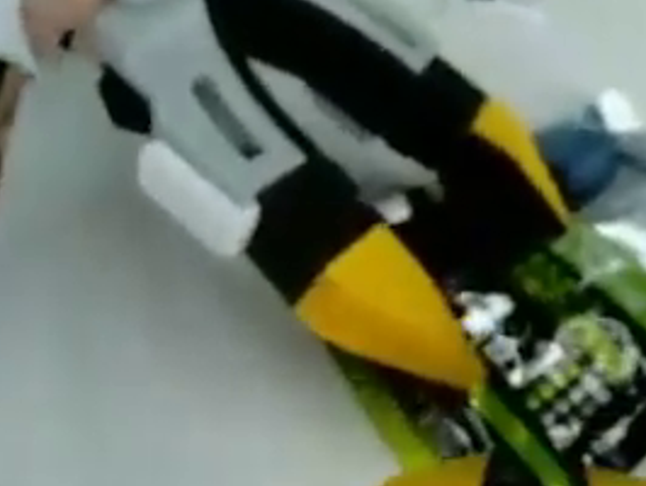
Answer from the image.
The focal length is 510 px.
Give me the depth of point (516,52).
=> 247 millimeters
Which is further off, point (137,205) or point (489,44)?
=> point (489,44)
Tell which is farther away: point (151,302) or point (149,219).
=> point (149,219)
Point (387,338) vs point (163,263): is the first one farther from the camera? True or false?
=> false
